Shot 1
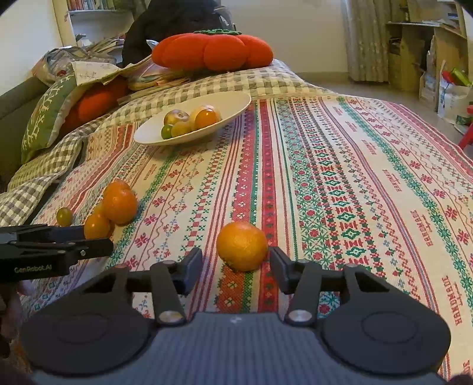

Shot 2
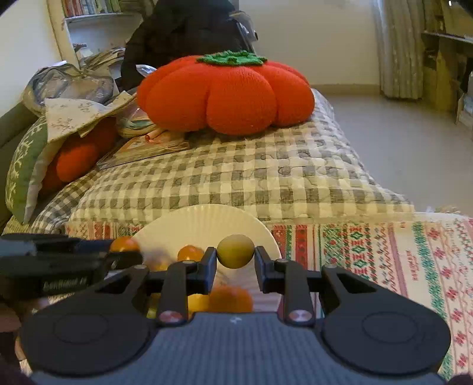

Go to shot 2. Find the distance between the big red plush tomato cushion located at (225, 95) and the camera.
Roughly 289 mm.
